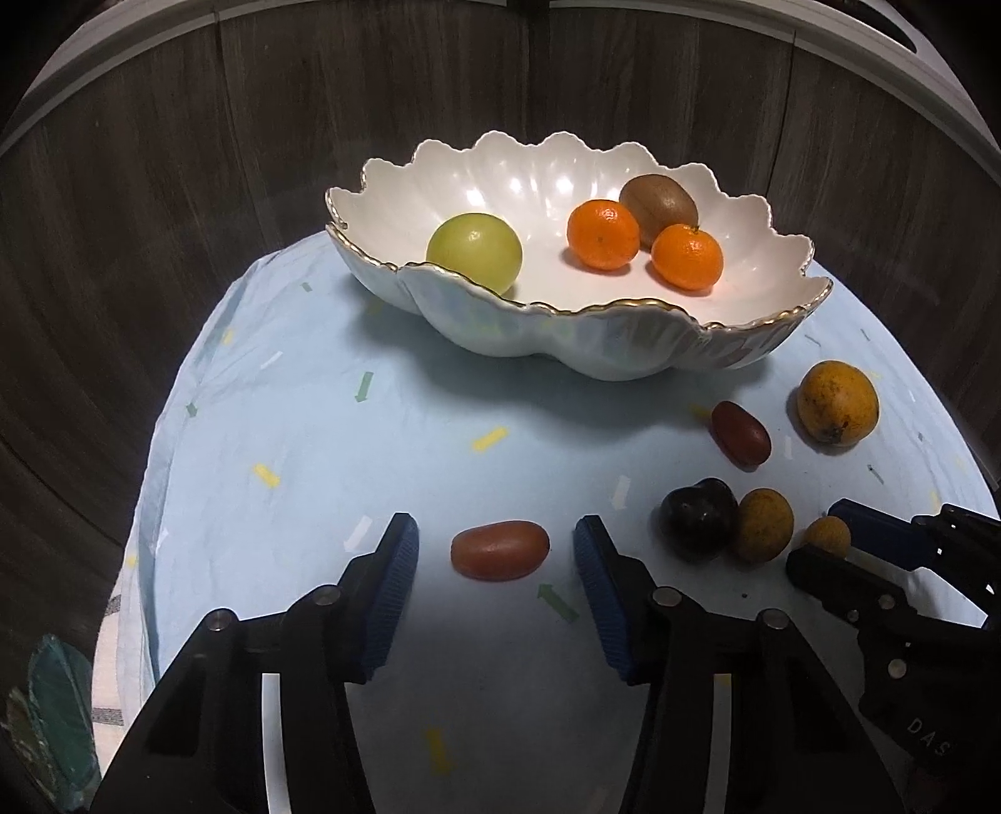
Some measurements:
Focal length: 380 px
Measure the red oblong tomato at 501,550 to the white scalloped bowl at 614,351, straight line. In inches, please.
2.7 inches

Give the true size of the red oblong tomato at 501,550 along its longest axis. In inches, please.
1.2 inches

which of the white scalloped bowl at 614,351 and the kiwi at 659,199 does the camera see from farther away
the kiwi

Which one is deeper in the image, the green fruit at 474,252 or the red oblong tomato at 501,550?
the green fruit

